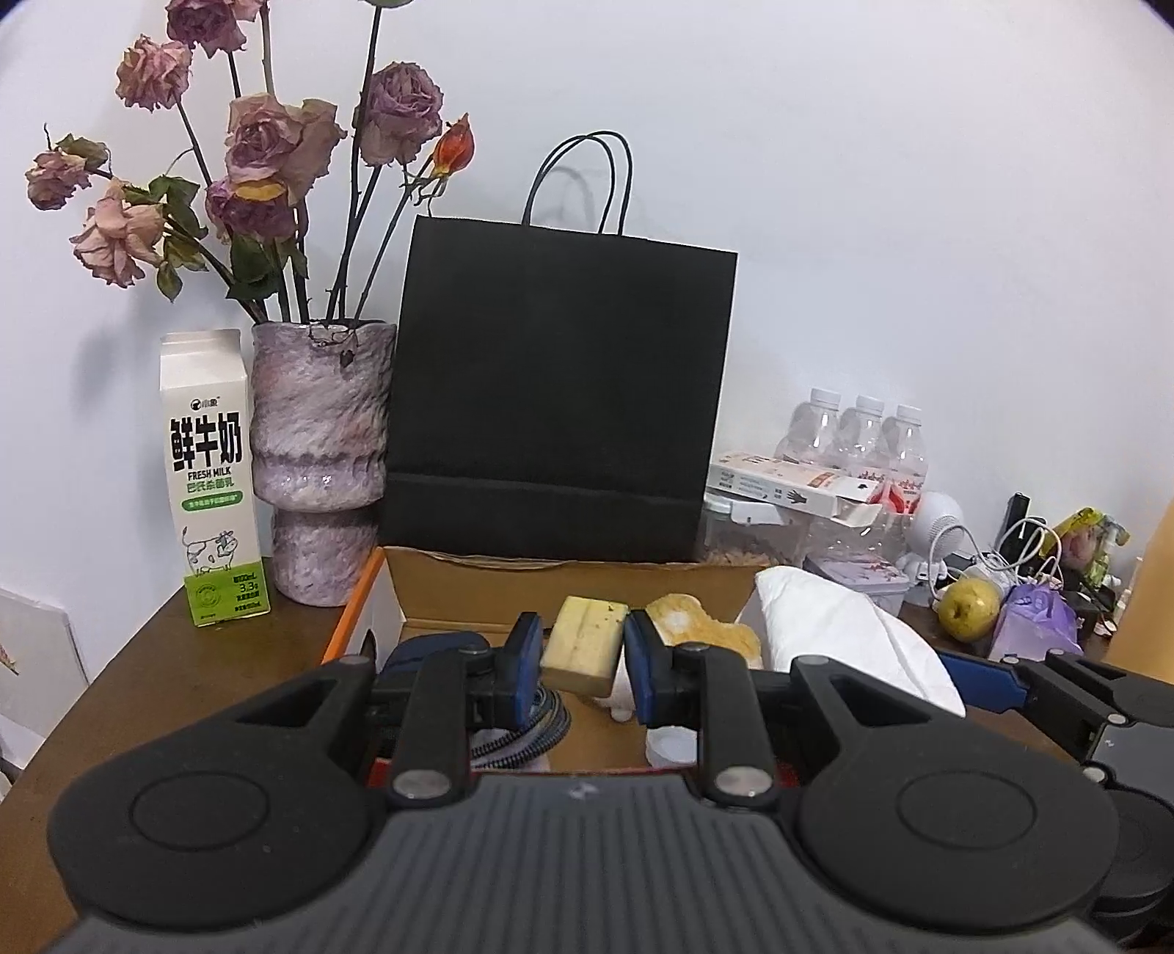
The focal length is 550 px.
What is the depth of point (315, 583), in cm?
42.2
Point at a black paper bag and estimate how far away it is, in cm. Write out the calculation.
Position in the image: (556, 379)
Edges: (535, 557), (575, 233)
Apparent span = √((575 - 535)² + (557 - 233)²) = 326 px
Physical span ≈ 25.4 cm
Depth = focal length × physical span / apparent span = 550 × 25.4 / 326 = 42.9 cm
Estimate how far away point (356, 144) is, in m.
0.278
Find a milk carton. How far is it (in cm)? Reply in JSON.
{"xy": [202, 369], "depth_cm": 32.7}
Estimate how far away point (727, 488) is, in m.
0.468
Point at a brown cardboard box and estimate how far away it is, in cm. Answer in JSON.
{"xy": [409, 594], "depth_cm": 41.7}
